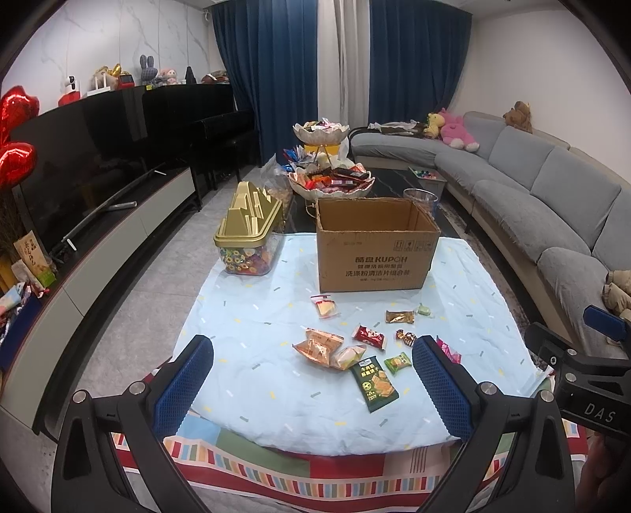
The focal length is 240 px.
<question>Give me the difference in range between pixel <350, 109> and pixel <319, 202>, the first being farther. (in m) Just the number.</question>
<answer>1.80</answer>
<question>depth from camera for pixel <309, 229>
(in m) Just the number.</question>
<answer>0.72</answer>
<question>For this image, determine the depth of pixel <256, 72>. (in m) Just the number.</question>
<answer>2.01</answer>
<question>Using depth, how far is pixel <381, 190> from pixel <319, 202> in m? Just the number.</question>
<answer>0.55</answer>
<question>Depth estimate for pixel <381, 190>, please. (in m) Just the number.</question>
<answer>0.96</answer>
<question>Out of pixel <323, 116> and pixel <433, 157>, which one is the farther away?</question>
<answer>pixel <323, 116></answer>
